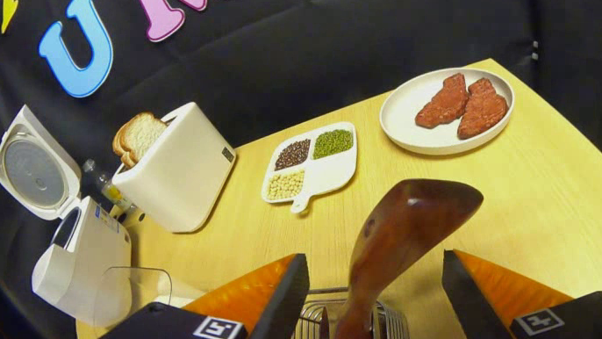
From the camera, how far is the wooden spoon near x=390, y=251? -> 9.6 centimeters
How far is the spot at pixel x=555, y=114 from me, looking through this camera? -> 24.2 centimeters
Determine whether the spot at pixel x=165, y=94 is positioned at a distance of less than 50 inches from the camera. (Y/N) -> Y
